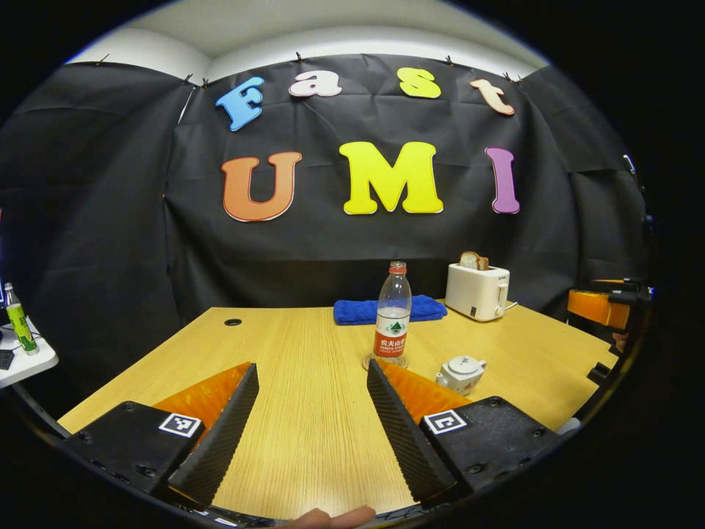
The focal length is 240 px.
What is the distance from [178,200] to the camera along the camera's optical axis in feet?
2.212

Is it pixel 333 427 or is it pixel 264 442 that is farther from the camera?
pixel 333 427

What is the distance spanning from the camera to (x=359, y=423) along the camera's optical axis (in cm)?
25.1

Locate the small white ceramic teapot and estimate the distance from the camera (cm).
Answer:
(460,372), 27.3 cm

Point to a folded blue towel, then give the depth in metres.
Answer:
(361, 311), 0.678 metres

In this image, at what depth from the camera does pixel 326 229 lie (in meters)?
0.752

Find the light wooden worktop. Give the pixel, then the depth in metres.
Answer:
(288, 345), 0.490 metres

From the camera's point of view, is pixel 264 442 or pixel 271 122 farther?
pixel 271 122

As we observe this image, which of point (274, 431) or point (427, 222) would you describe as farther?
point (427, 222)

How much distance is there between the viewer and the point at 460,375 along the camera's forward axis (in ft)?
0.895

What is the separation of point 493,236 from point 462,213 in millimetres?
175

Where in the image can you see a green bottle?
(17, 319)

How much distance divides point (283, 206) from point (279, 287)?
31.4 centimetres

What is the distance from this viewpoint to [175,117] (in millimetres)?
606

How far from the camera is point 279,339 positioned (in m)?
0.520

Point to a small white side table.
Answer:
(20,364)

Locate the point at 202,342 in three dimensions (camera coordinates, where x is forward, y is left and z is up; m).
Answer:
(0.448, 0.352, -0.213)

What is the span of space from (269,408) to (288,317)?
416mm

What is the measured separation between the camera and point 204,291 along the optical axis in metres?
0.745

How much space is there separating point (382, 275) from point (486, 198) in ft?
1.709

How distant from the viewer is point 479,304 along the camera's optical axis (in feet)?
1.960

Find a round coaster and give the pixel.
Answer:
[369,361]

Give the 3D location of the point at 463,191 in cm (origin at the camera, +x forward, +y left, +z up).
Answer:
(75.1, -41.0, 29.7)
